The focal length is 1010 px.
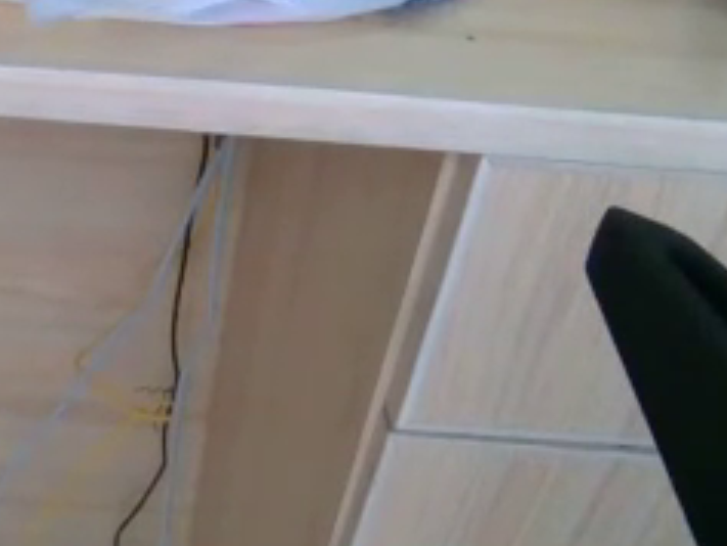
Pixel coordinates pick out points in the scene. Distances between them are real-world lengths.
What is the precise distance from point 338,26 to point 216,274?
55.0 cm

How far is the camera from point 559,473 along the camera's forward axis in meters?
0.474

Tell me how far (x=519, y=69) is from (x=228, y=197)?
19.90 inches

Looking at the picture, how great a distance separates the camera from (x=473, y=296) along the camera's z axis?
15.81 inches

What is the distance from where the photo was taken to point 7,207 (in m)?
0.844

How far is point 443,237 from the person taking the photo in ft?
1.275

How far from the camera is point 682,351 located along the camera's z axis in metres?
0.124

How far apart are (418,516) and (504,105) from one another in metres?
0.208

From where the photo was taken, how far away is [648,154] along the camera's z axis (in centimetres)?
36.8

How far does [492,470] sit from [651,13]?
0.660 feet

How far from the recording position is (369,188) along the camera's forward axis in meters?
0.468

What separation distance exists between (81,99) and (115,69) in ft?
0.050

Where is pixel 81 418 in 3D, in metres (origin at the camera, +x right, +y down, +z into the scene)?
(-0.293, 0.153, 1.003)

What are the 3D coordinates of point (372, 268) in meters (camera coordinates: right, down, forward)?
(0.001, -0.002, 0.455)

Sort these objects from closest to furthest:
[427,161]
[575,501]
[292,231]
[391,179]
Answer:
[427,161] → [391,179] → [575,501] → [292,231]

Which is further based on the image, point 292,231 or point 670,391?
point 292,231

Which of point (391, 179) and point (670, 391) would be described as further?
point (391, 179)

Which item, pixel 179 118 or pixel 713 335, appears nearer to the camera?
pixel 713 335

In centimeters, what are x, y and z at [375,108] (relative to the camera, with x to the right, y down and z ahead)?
(0.2, -5.4, 34.2)

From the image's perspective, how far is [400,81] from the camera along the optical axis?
0.348m

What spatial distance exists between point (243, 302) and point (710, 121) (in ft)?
1.645

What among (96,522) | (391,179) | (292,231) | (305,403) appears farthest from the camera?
(96,522)

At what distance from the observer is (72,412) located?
99.6 cm
